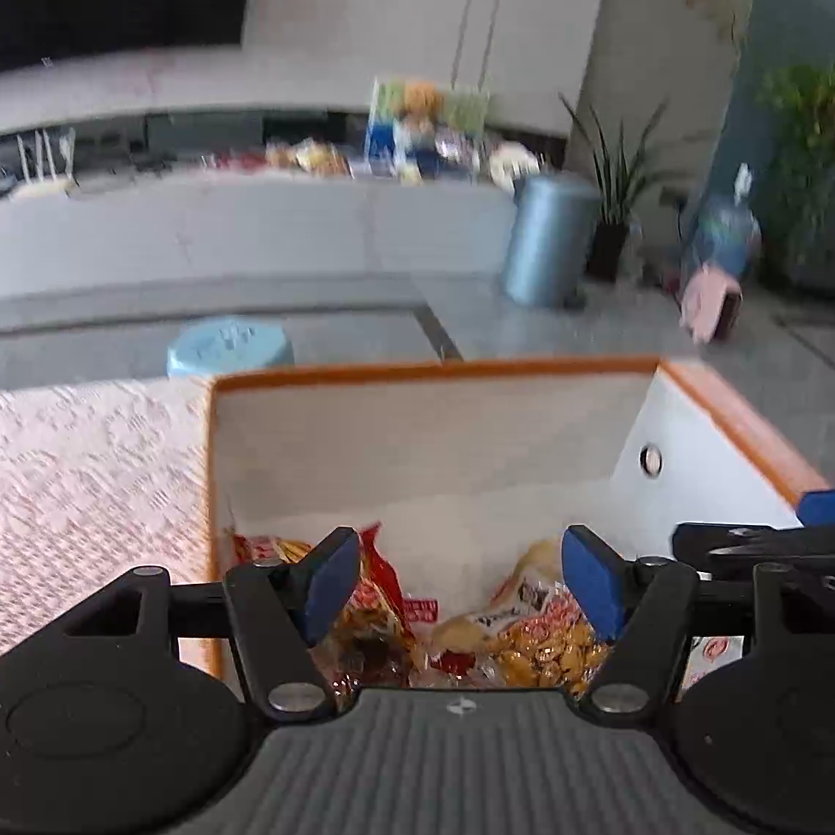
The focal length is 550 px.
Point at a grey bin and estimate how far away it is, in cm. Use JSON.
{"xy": [558, 212], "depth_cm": 151.7}
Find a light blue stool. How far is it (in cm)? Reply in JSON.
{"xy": [222, 345], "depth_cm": 95.5}
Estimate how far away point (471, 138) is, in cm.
169.1
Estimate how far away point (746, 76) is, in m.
1.83
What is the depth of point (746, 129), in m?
2.00
